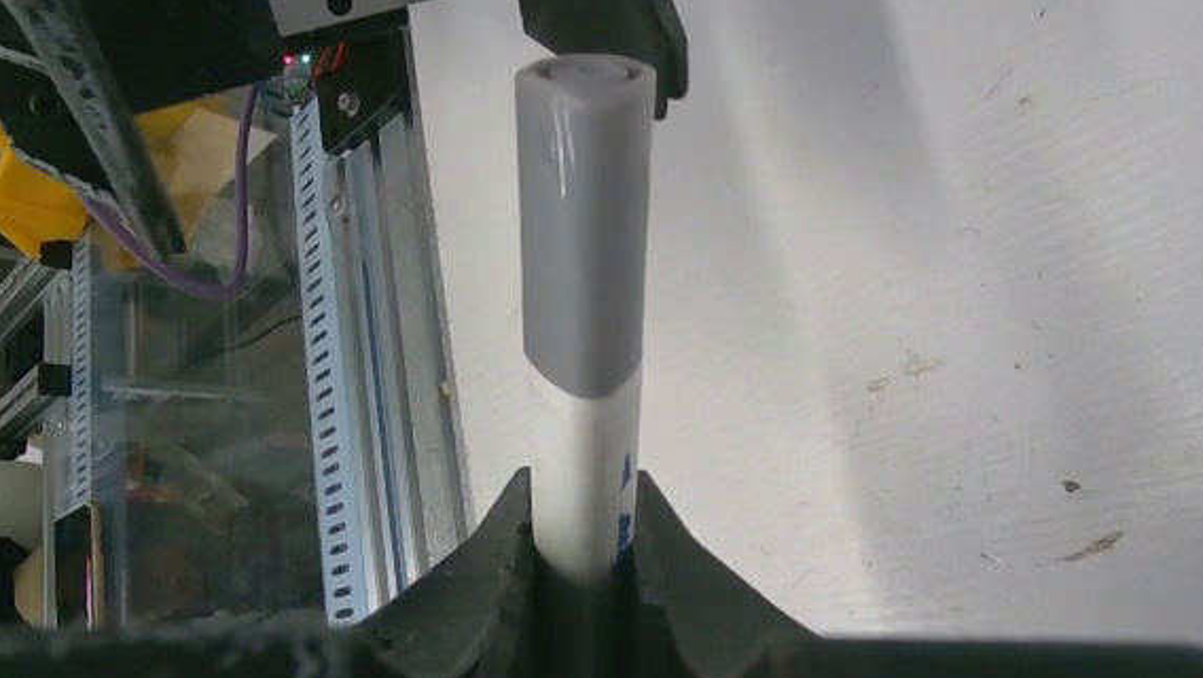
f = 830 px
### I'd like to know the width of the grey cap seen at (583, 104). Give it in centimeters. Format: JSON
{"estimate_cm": 1.2}

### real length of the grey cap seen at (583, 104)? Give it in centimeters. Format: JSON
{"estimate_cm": 3.3}

